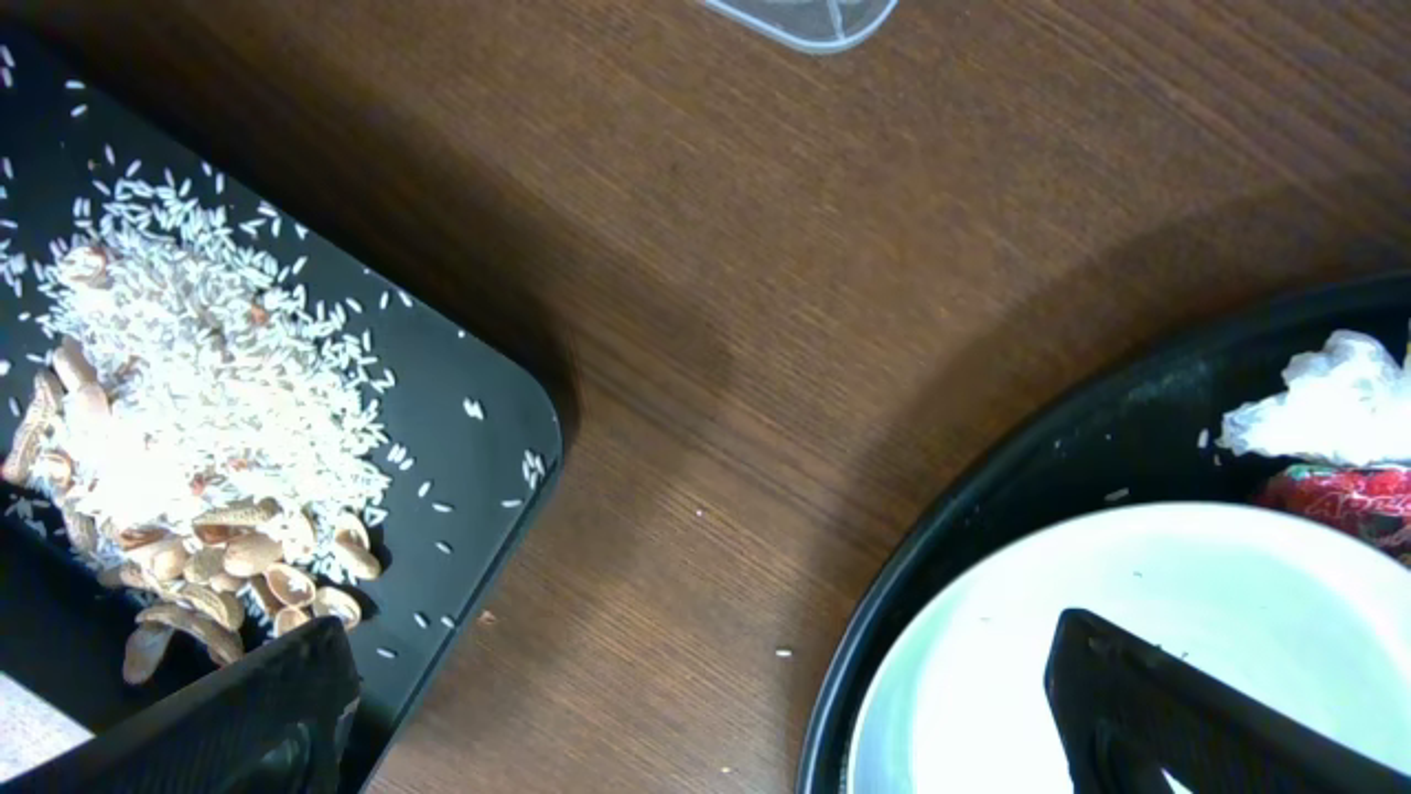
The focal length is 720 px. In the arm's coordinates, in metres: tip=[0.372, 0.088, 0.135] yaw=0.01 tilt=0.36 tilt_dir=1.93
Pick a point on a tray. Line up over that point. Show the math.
Tray: pixel (76, 140)
Where the gripper would land: (758, 450)
Gap right in the picture: about -0.236 m
Gap up in the picture: about 0.101 m
Picture right, in the arm's axes = (cos(yaw), sin(yaw)) = (cos(0.01), sin(0.01)) = (1.000, 0.010)
Picture up, in the arm's axes = (-sin(yaw), cos(yaw)) = (-0.010, 1.000)
Move = gap right * picture right + gap up * picture up = -0.236 * (1.000, 0.010) + 0.101 * (-0.010, 1.000) = (-0.237, 0.099) m
Target = tip + move = (0.372, 0.088) + (-0.237, 0.099) = (0.135, 0.187) m
Distance to move = sqrt((-0.237)^2 + 0.099^2) = 0.257 m
Lined up already (within 0.02 m)? 0.257 >= 0.02, so no
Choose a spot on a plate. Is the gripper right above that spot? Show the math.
Plate: pixel (1266, 598)
Where the gripper would land: (758, 450)
Gap right in the picture: about 0.156 m
Gap up in the picture: about -0.040 m
Picture right, in the arm's axes = (cos(yaw), sin(yaw)) = (cos(0.01), sin(0.01)) = (1.000, 0.010)
Picture up, in the arm's axes = (-sin(yaw), cos(yaw)) = (-0.010, 1.000)
Move = gap right * picture right + gap up * picture up = 0.156 * (1.000, 0.010) + (-0.040) * (-0.010, 1.000) = (0.156, -0.038) m
Target = tip + move = (0.372, 0.088) + (0.156, -0.038) = (0.528, 0.050) m
Distance to move = sqrt(0.156^2 + (-0.038)^2) = 0.161 m
Lined up (within 0.02 m)? 0.161 >= 0.02, so no
